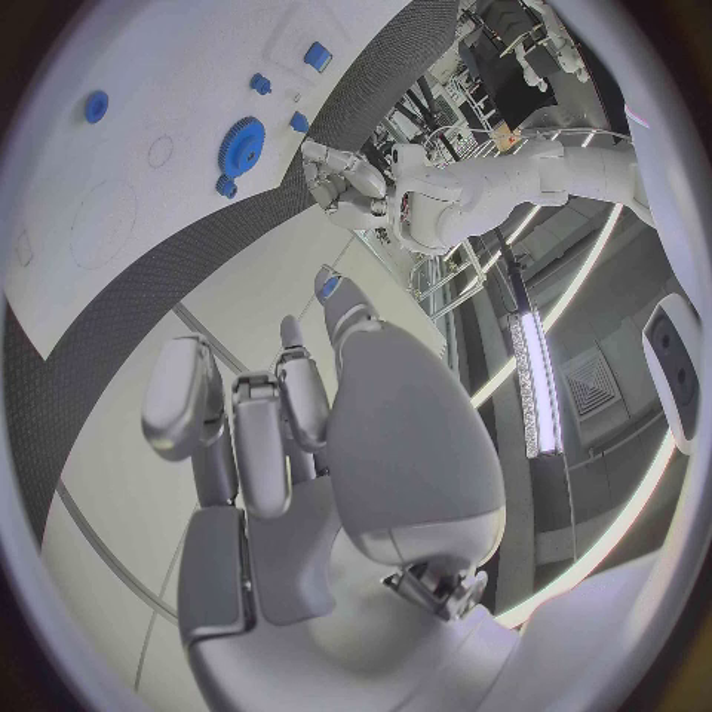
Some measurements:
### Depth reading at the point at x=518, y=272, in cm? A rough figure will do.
Approximately 55 centimeters.

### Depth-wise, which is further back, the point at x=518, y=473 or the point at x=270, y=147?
The point at x=518, y=473.

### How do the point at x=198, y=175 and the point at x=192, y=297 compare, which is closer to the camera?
The point at x=198, y=175.

